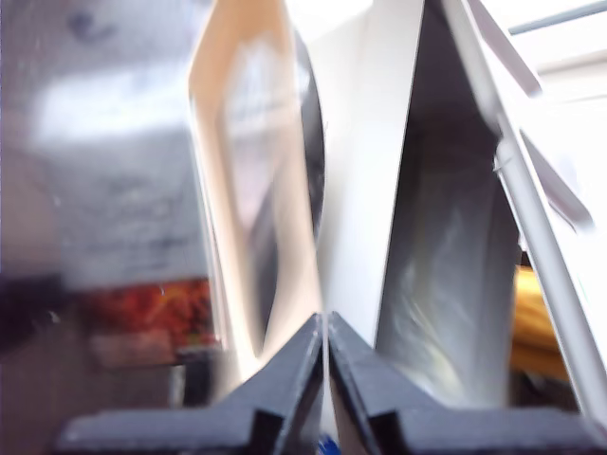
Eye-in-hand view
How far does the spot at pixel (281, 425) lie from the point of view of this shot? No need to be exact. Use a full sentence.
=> Seen from the camera, the spot at pixel (281, 425) lies at a depth of 7 centimetres.
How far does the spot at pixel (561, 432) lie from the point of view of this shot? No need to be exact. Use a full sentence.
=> Seen from the camera, the spot at pixel (561, 432) lies at a depth of 5 centimetres.
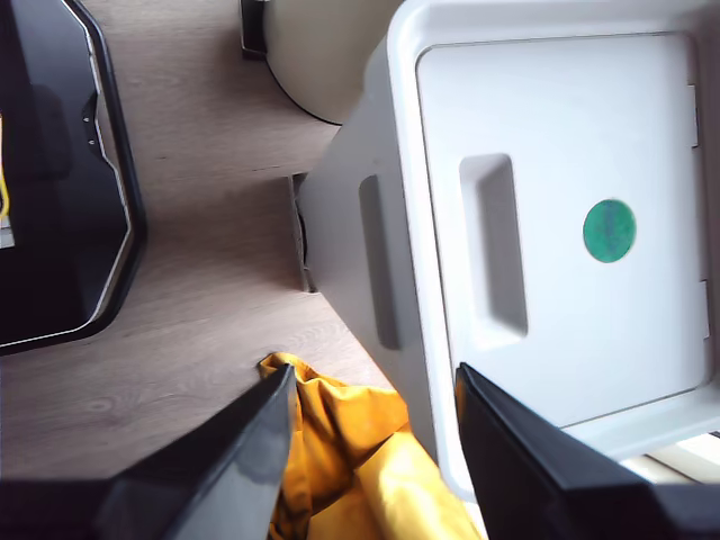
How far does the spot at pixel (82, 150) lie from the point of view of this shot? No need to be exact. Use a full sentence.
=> Seen from the camera, the spot at pixel (82, 150) lies at a depth of 71 centimetres.
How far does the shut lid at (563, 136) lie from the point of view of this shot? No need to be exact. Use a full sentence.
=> Seen from the camera, the shut lid at (563, 136) lies at a depth of 29 centimetres.
